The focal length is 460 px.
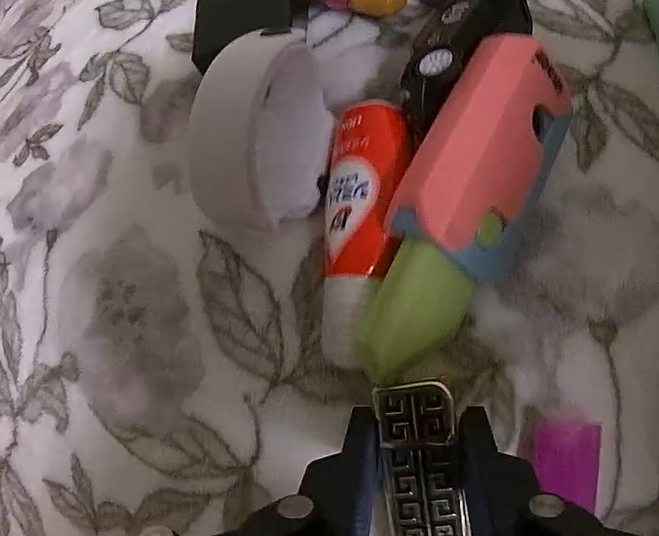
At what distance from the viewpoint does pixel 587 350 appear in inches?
4.64

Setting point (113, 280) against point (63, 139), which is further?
point (63, 139)

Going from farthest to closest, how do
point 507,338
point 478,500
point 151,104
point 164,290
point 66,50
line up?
1. point 66,50
2. point 151,104
3. point 164,290
4. point 507,338
5. point 478,500

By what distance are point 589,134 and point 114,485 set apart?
21.0cm

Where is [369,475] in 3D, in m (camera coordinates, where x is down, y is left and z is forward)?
(0.047, -0.008, 0.096)

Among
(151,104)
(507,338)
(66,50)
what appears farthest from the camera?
(66,50)

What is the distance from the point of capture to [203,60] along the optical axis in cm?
15.0

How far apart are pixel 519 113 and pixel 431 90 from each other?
0.080 ft

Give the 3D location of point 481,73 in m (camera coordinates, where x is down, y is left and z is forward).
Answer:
(-0.052, -0.038, 0.108)

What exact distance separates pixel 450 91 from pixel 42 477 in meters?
0.206

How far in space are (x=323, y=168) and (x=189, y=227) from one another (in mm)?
53

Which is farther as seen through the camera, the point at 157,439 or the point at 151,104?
the point at 151,104

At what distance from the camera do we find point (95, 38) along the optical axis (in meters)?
0.207

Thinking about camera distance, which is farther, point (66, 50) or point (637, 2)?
point (66, 50)

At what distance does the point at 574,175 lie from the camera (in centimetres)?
13.2

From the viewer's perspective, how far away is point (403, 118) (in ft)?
0.420

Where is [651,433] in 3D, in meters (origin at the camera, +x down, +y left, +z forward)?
(0.050, -0.096, 0.106)

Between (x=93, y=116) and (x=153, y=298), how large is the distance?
0.102 metres

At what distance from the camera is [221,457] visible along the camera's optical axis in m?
0.134

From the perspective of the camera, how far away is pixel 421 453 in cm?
11.1

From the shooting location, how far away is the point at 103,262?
6.43 inches

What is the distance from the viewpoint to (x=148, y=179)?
6.61 inches

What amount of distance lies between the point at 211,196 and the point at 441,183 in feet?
0.203
